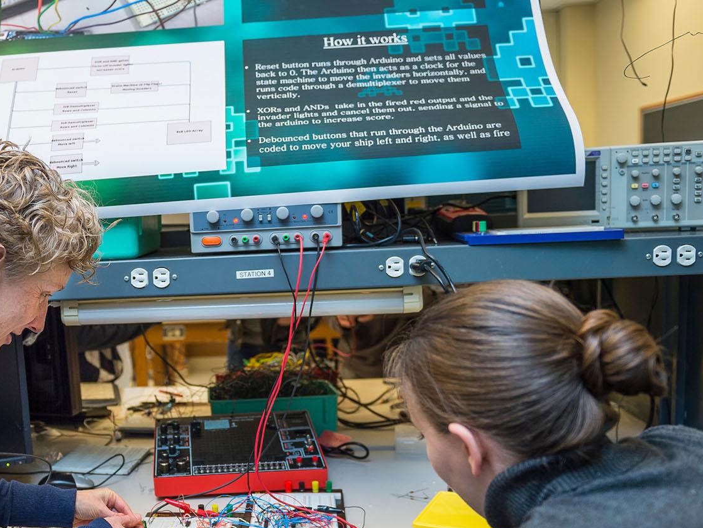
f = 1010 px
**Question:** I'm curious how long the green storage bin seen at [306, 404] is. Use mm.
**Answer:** It's about 310 millimetres long.

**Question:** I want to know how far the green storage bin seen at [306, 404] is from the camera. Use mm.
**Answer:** Approximately 2440 millimetres.

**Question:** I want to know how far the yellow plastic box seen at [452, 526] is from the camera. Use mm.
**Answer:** The camera is 1809 millimetres from the yellow plastic box seen at [452, 526].

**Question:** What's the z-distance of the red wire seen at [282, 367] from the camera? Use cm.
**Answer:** 209.8 centimetres, roughly.

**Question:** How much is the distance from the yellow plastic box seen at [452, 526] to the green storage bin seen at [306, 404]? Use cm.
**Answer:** Around 68.6 centimetres, point to point.

